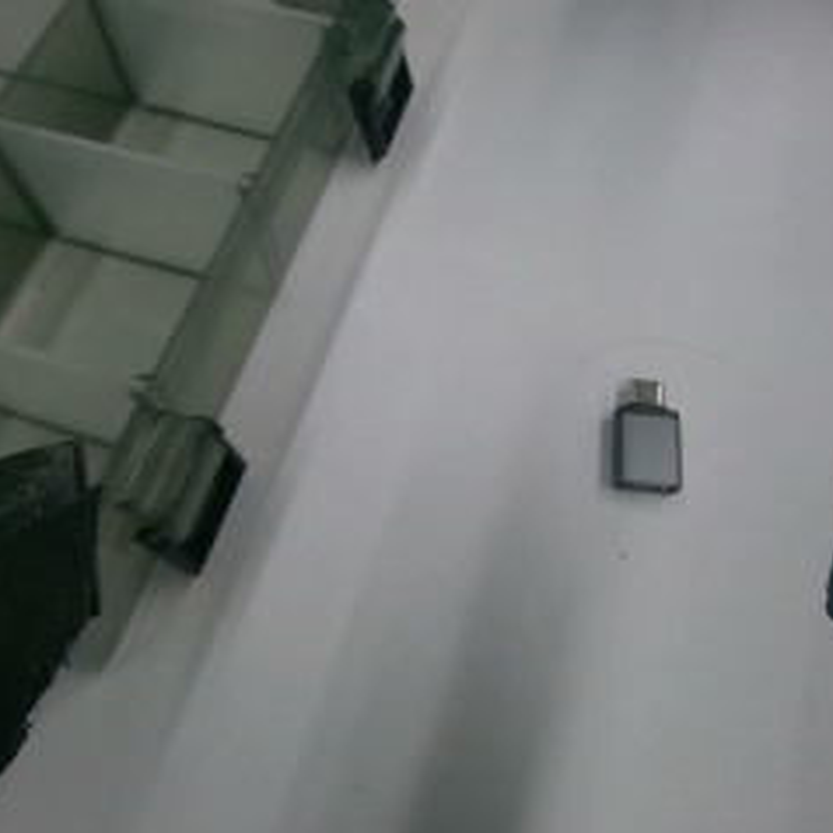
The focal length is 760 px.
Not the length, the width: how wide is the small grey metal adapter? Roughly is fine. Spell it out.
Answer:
fifteen millimetres
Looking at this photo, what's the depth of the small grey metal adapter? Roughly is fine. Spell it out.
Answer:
one hundred seventy-two millimetres
